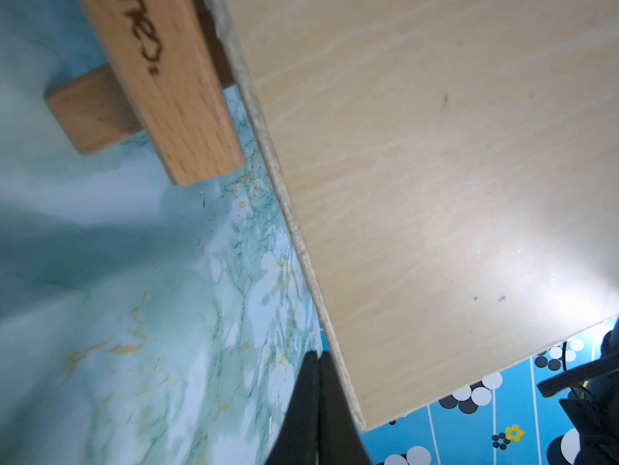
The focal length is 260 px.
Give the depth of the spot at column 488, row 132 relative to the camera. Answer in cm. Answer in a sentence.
The distance from the camera to the spot at column 488, row 132 is 7.4 centimetres.
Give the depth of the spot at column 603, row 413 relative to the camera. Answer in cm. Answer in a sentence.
The distance from the camera to the spot at column 603, row 413 is 19.3 centimetres.
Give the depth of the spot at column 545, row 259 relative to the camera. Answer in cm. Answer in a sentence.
The distance from the camera to the spot at column 545, row 259 is 9.2 centimetres.
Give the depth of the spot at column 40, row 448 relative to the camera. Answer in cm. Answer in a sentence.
The distance from the camera to the spot at column 40, row 448 is 6.7 centimetres.
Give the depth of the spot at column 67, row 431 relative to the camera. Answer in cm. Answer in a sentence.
The distance from the camera to the spot at column 67, row 431 is 7.2 centimetres.
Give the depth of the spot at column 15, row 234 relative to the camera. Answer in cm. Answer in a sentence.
The distance from the camera to the spot at column 15, row 234 is 6.4 centimetres.
